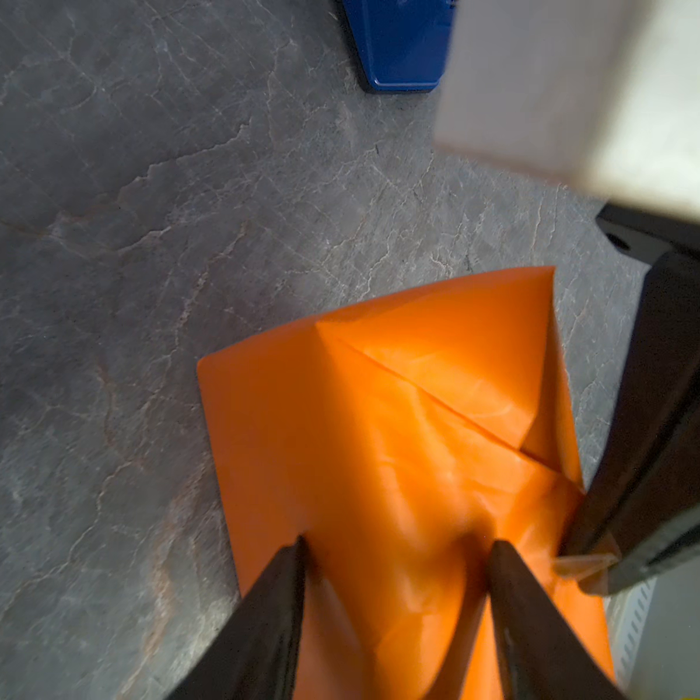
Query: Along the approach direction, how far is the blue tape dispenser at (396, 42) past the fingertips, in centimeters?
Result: About 20.8 cm, forward only.
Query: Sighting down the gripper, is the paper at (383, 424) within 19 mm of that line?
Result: no
